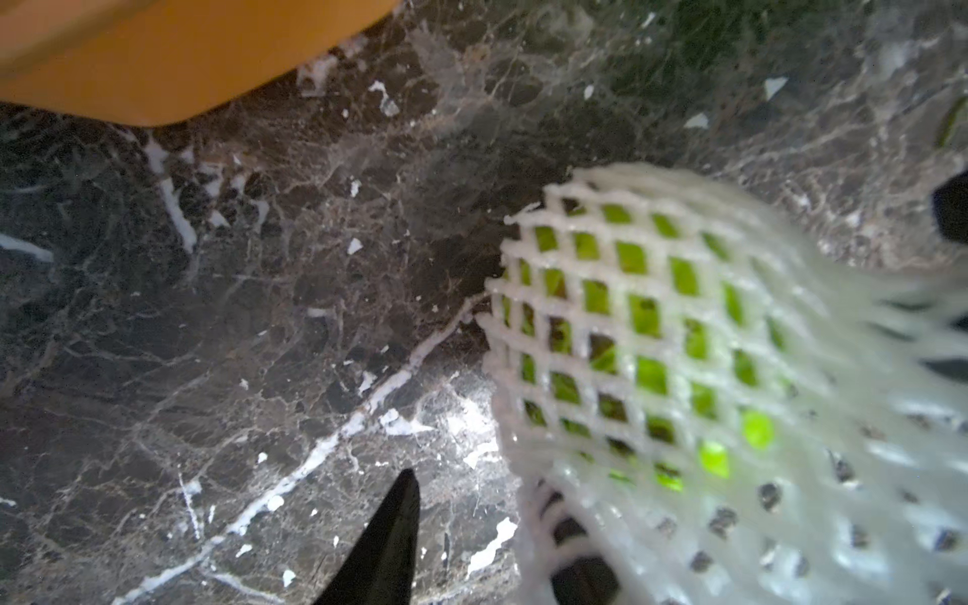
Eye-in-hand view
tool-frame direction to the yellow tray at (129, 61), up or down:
up
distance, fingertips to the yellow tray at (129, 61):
12.8 cm
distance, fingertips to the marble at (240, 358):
10.7 cm
